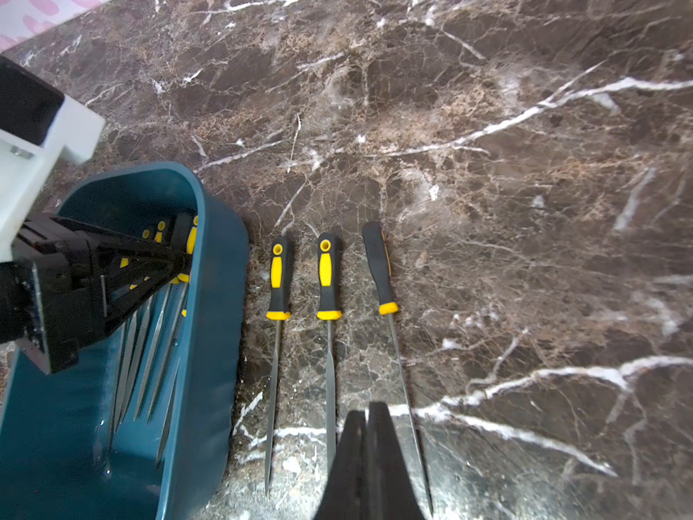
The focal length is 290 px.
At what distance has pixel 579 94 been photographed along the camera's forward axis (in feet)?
0.633

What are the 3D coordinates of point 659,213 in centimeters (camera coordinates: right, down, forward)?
(18.6, -2.6, 16.5)

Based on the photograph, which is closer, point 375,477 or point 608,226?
point 375,477

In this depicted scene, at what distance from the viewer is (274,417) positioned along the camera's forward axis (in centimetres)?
22.1

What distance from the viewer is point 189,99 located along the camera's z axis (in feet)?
1.076

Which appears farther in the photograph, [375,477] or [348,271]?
[348,271]

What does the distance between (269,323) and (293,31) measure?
269 mm

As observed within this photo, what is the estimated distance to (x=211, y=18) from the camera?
1.131 feet

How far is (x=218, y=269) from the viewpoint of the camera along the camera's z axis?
0.206 meters

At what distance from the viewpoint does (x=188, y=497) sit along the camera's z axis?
0.178 metres

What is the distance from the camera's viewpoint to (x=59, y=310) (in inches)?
6.34

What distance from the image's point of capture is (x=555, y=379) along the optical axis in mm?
166

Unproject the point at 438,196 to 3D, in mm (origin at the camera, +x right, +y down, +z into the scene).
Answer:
(68, -44, 212)

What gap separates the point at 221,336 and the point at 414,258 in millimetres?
147

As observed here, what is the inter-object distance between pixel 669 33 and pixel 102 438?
1.698 ft

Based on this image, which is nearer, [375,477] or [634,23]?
[375,477]

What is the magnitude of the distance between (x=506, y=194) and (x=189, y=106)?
33.0 cm

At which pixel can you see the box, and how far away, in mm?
[216,315], 204 mm
